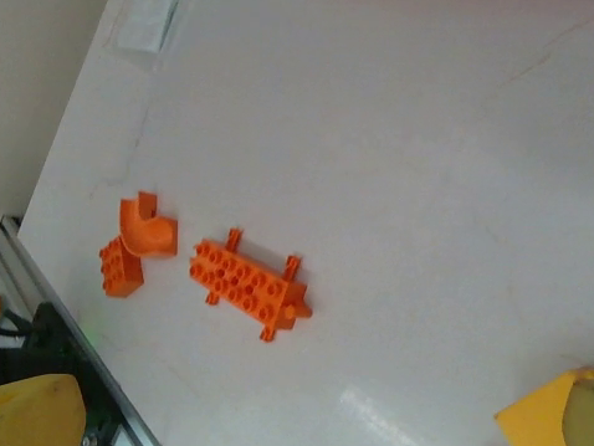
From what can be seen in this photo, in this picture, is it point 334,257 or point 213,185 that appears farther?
point 213,185

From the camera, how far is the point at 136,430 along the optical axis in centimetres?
41.0

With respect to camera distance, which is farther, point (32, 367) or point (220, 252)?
point (32, 367)

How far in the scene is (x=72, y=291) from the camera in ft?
1.722

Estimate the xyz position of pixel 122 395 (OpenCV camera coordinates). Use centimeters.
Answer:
(-15.3, 15.2, 43.2)

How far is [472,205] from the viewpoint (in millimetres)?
256

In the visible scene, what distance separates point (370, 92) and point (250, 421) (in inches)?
9.16

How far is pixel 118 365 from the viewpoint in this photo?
0.443m

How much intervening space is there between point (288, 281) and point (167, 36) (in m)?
0.322

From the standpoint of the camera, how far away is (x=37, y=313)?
0.547 meters

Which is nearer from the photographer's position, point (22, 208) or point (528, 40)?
point (528, 40)

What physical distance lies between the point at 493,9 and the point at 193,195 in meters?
0.266

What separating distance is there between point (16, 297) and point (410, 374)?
1.781 feet

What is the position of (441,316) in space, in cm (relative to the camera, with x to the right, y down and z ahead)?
(7.7, 4.9, 25.5)

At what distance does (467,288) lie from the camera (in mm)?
249

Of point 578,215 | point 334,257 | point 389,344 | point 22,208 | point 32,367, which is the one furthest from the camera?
point 22,208

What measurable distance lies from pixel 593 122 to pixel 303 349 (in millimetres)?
206

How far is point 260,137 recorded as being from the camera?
0.377 meters

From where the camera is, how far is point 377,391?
0.271 metres

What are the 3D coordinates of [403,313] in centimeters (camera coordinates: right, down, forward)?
(5.9, 5.1, 27.0)

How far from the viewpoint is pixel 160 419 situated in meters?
0.389

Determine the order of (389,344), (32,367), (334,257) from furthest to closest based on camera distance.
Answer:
(32,367), (334,257), (389,344)

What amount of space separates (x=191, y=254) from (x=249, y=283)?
94 millimetres
